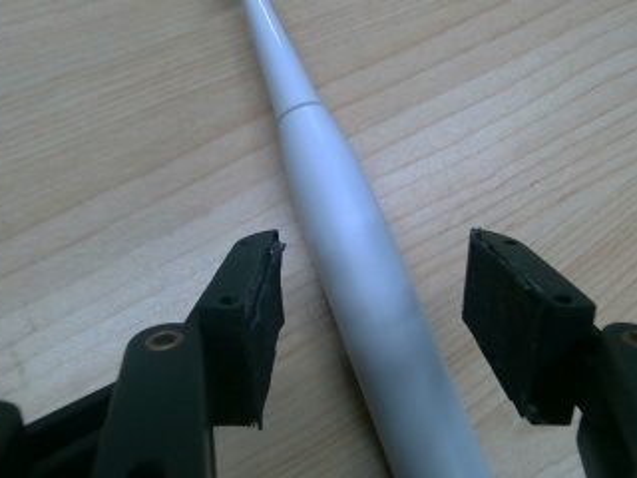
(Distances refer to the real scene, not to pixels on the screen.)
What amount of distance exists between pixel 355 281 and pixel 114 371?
7.7cm

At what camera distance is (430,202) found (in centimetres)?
14.7

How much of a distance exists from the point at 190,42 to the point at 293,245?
82mm

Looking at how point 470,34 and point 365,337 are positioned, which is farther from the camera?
point 470,34

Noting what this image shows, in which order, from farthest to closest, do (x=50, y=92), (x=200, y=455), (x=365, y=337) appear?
(x=50, y=92) > (x=365, y=337) > (x=200, y=455)

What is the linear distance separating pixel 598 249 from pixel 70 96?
0.619 feet

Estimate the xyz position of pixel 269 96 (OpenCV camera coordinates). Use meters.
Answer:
(-0.017, -0.050, 0.151)

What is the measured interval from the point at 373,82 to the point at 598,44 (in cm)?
9.2

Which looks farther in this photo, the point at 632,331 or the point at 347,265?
the point at 347,265

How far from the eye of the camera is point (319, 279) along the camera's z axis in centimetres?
13.9

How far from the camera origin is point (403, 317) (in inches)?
4.60

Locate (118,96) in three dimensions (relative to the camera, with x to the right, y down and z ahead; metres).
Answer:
(-0.068, -0.048, 0.148)

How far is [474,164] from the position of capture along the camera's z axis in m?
0.151

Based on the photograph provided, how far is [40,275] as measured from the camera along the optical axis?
13.4cm

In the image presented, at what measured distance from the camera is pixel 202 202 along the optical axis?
0.467 feet

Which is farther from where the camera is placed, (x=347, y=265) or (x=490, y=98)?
(x=490, y=98)

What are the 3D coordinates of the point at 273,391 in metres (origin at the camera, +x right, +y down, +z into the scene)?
(-0.014, 0.047, 0.132)

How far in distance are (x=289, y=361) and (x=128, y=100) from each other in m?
0.103

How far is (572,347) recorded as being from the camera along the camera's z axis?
70 mm

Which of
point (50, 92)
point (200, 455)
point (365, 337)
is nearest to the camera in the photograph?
point (200, 455)

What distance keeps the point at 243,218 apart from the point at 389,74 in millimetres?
74

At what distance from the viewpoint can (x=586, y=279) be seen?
145 mm

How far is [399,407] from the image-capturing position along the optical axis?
0.114 m
